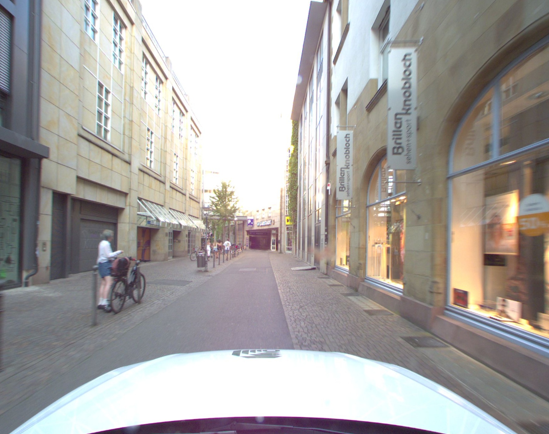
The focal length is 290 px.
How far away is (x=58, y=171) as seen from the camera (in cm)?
975

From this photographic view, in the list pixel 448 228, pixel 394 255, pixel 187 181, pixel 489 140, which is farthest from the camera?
pixel 187 181

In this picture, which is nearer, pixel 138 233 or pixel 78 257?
pixel 78 257

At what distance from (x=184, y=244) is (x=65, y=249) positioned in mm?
15100

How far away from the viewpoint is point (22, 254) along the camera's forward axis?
8.04 metres

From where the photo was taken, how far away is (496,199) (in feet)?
15.0

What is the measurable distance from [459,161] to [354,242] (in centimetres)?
458

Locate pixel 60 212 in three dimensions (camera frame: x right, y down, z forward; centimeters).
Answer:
(-791, -14, 1026)

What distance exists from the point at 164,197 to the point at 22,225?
12229mm

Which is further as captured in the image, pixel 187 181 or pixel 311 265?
pixel 187 181

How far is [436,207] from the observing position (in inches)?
198

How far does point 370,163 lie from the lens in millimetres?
8299

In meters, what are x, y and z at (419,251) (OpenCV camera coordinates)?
(2.53, 0.62, 5.35)

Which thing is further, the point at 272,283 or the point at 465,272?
the point at 272,283

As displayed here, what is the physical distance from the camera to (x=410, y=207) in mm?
5775

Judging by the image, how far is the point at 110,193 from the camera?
13544 millimetres

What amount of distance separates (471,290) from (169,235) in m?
19.4

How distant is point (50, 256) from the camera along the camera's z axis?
9301 millimetres

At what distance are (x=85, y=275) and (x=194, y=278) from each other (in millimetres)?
4317

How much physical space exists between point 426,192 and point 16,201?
10669mm

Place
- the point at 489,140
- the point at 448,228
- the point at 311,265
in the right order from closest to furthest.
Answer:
the point at 489,140, the point at 448,228, the point at 311,265

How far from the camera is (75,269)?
1144cm

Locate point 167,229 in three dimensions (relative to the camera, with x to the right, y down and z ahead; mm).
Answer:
(-7778, 887, 20536)
